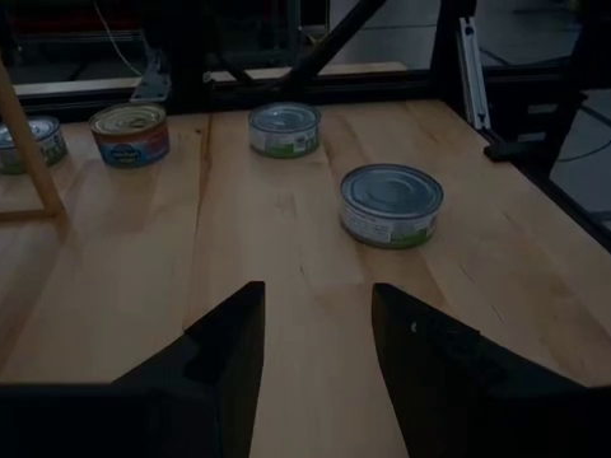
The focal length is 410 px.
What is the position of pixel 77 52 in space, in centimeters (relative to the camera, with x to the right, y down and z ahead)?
(-187.5, -144.7, 328.3)

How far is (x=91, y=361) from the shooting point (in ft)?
0.826

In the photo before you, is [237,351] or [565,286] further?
[565,286]

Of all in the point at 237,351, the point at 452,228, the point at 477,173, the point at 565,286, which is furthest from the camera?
the point at 477,173

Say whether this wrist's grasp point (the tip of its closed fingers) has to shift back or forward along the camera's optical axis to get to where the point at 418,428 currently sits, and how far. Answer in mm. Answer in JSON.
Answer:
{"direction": "back", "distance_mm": 30}

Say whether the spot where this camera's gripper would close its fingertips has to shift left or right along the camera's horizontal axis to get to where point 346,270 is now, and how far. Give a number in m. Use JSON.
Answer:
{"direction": "right", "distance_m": 0.026}

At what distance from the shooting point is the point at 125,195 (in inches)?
16.01

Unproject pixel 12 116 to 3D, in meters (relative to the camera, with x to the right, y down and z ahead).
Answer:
(-0.238, -0.091, 0.321)

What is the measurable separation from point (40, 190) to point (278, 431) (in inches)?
11.98

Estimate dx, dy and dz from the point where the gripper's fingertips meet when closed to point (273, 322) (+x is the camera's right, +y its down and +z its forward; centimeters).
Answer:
(-2.7, 4.3, 16.9)

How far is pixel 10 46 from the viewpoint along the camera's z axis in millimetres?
3078

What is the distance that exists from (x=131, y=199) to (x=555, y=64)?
2.147 ft

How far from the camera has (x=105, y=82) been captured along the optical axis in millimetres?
675

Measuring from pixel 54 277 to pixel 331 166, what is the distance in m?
0.287

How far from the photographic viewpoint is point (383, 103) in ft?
1.961

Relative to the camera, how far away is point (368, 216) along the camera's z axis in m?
0.332

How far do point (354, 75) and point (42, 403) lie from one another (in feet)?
2.124

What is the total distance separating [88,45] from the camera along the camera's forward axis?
10.606 feet

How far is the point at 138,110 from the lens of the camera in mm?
477

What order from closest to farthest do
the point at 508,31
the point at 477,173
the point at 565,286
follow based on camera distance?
the point at 565,286
the point at 477,173
the point at 508,31

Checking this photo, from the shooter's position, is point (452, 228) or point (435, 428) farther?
point (452, 228)

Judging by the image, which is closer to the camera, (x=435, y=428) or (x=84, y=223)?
(x=435, y=428)

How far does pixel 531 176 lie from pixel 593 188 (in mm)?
1904

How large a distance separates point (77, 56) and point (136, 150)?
3.580 metres

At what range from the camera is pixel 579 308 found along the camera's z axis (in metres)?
0.290

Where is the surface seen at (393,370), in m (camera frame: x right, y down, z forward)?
(0.019, 0.031, 0.091)

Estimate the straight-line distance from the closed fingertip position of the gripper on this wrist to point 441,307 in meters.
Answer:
0.204
